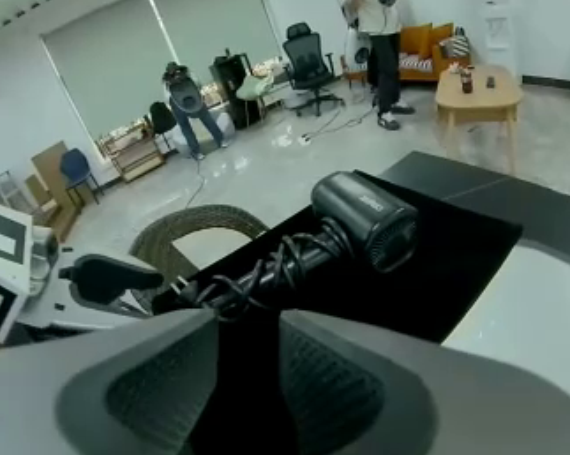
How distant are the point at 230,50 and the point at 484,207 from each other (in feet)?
14.97

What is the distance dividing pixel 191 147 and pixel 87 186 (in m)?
1.74

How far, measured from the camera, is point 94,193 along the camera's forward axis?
3331 mm

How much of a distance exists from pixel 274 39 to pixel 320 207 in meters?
4.81

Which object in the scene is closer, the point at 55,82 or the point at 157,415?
the point at 157,415

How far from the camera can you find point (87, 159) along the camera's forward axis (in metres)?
3.30

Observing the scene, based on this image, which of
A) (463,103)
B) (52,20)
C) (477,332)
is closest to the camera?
(477,332)

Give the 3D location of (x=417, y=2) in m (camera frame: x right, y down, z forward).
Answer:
(1.814, -2.760, 2.518)

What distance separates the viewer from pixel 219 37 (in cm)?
348.4

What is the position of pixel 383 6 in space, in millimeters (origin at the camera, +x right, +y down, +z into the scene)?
(948, -1898, 1810)

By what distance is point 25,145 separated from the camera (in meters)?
2.69

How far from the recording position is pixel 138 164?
3.48 meters

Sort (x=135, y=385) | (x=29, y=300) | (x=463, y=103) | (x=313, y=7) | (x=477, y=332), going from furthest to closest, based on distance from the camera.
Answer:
1. (x=313, y=7)
2. (x=463, y=103)
3. (x=477, y=332)
4. (x=29, y=300)
5. (x=135, y=385)

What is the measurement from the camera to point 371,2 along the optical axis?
1.80 metres

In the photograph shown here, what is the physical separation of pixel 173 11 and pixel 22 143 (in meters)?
3.12

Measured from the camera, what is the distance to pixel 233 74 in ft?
11.04

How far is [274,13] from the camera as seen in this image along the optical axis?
3.50 m

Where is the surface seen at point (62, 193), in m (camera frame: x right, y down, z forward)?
(-3.317, -0.405, 3.142)

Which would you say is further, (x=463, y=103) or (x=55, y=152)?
(x=55, y=152)

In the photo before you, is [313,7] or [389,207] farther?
[313,7]

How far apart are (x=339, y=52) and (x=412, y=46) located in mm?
1723

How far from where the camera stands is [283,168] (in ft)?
7.70

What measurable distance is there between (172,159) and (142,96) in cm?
117.5
